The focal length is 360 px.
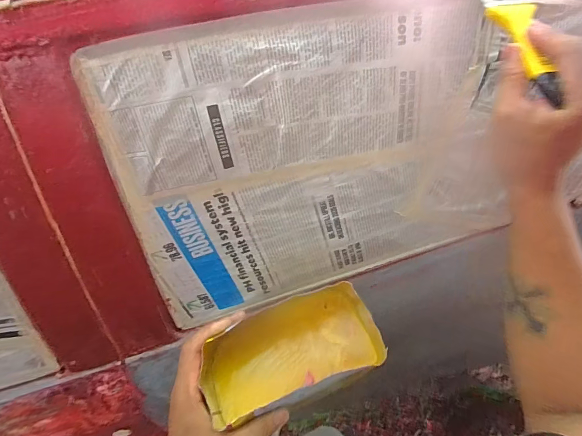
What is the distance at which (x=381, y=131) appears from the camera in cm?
41.4

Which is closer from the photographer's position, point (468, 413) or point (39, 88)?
point (39, 88)

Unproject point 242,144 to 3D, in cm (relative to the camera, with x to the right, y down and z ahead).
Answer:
(-5.1, -8.0, 39.5)

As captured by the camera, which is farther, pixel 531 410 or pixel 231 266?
pixel 231 266

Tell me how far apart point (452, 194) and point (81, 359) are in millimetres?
567

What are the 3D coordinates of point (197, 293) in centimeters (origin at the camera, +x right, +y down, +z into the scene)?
(-12.6, 10.2, 51.2)

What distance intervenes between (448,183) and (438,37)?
18.1 centimetres

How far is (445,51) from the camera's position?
0.377 m

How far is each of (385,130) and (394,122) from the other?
0.046 ft

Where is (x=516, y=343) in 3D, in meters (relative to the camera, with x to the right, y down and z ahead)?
(0.226, 0.126, 0.353)

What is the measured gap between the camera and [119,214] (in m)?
0.425

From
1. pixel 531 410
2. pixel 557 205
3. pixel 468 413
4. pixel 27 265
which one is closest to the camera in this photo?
pixel 557 205

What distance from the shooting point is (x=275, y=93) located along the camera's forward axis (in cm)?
37.3

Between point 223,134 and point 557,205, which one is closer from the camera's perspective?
point 557,205

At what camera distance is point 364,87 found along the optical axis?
38.4cm

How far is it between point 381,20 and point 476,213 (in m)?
0.295

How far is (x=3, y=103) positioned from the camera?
0.349 metres

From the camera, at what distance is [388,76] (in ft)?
1.257

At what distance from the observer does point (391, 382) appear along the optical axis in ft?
4.584

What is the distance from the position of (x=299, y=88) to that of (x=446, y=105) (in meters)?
0.175

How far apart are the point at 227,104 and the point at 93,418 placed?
54.8 cm

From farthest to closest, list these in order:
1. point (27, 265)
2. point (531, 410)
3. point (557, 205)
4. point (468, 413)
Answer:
1. point (468, 413)
2. point (27, 265)
3. point (531, 410)
4. point (557, 205)

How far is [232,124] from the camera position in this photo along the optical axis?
15.04 inches
